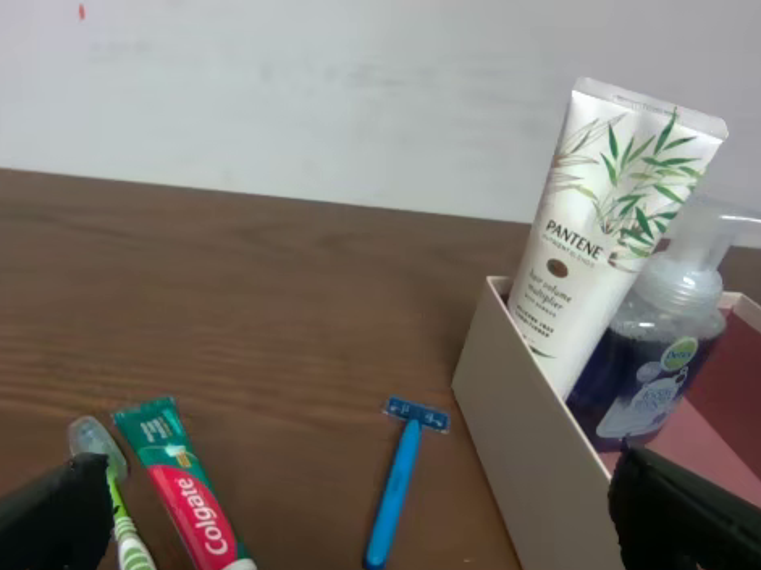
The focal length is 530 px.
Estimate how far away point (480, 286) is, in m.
0.50
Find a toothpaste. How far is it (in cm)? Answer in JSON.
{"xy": [147, 422], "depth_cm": 29.0}
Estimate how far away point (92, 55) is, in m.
0.51
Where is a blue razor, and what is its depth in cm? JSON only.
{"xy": [420, 417], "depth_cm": 33.4}
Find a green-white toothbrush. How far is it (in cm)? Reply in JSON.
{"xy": [91, 438], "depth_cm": 26.1}
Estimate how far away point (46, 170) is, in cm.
56.9
